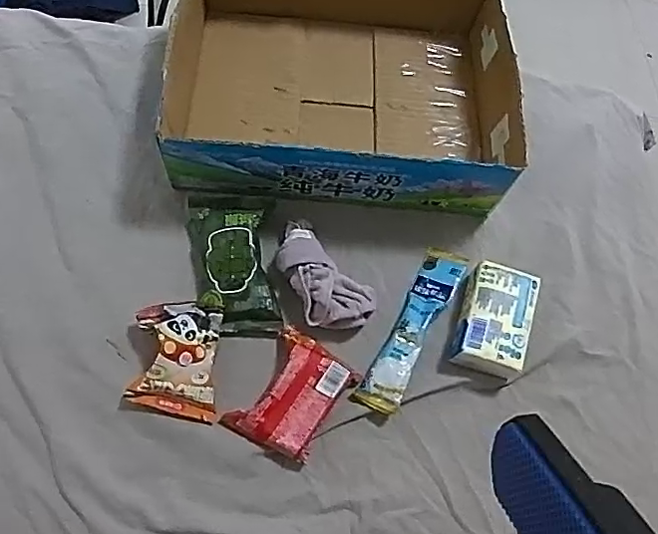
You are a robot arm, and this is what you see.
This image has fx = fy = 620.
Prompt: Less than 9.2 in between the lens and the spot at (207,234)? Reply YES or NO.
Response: NO

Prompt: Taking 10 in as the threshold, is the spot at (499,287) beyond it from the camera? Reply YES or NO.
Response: YES

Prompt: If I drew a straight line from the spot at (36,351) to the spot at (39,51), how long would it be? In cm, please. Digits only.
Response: 36.2

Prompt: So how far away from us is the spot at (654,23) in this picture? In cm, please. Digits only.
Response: 187.3

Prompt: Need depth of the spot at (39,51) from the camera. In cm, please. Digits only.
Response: 63.2

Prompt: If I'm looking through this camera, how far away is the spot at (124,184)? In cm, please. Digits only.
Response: 58.3

